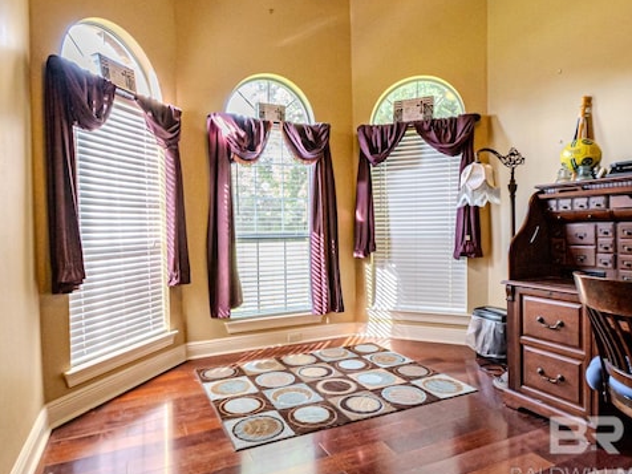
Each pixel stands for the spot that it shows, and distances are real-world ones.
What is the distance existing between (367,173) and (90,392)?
3064 mm

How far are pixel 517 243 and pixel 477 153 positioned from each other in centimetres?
131

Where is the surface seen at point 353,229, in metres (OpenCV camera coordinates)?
(0.39, -0.08, 4.12)

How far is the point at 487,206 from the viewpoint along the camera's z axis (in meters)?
3.76

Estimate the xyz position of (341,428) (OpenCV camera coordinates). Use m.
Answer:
(0.14, 1.12, 2.23)

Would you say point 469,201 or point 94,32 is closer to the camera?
point 94,32

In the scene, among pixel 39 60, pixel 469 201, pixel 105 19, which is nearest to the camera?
pixel 39 60

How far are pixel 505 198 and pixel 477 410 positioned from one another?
6.51 feet

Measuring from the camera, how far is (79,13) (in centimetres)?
244

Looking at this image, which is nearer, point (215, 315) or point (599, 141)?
point (599, 141)

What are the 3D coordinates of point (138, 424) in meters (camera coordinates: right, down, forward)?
(-1.09, 1.15, 2.26)

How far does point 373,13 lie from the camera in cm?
406

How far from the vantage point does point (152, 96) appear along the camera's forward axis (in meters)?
3.13

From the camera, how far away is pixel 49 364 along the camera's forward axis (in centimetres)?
217

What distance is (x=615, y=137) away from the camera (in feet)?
9.17

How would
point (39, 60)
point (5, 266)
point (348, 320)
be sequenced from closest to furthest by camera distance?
point (5, 266), point (39, 60), point (348, 320)

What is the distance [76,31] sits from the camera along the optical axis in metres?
2.55

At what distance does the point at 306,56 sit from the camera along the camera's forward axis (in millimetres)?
3927

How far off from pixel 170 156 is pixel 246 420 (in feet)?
7.01

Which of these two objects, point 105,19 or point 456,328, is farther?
point 456,328

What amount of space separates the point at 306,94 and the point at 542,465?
3.47 metres

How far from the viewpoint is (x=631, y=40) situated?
8.92 ft

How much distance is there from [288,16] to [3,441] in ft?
13.0
